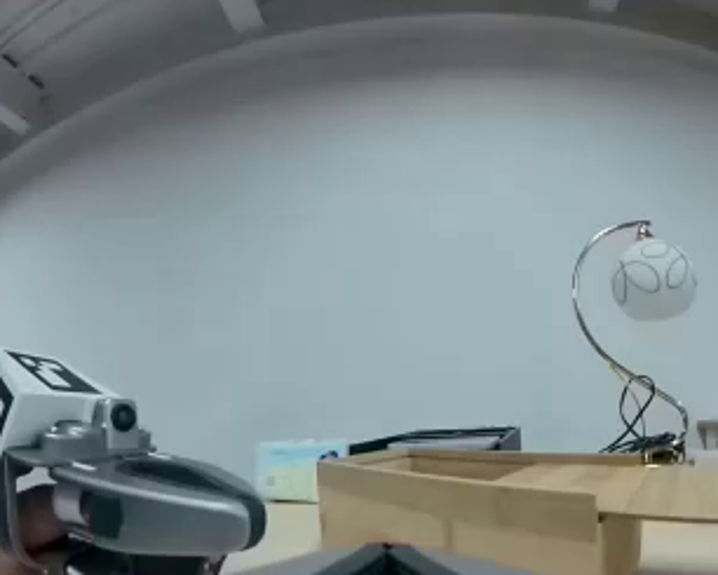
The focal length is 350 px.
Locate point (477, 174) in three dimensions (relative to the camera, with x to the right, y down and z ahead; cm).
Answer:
(42.6, -42.7, 128.8)

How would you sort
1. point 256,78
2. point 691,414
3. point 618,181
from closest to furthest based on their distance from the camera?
point 691,414, point 618,181, point 256,78

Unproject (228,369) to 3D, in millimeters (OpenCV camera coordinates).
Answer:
(-449, 266, 1158)

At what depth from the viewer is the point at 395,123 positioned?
1.398 metres

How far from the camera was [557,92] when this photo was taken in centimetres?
141.7

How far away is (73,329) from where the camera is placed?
4.259 feet

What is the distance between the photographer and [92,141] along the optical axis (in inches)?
62.71

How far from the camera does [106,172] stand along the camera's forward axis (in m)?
1.509

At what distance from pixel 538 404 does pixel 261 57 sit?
187.1cm

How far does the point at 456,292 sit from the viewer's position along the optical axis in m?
1.145

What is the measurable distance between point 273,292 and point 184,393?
1.572ft

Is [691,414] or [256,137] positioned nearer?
[691,414]

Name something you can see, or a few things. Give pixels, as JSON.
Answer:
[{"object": "box", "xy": [500, 498]}]

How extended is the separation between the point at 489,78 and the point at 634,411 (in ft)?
4.750

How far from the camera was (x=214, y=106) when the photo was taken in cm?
152.1

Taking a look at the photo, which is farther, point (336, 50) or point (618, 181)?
point (336, 50)

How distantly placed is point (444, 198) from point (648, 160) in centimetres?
93.6

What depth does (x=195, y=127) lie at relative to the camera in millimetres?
1496
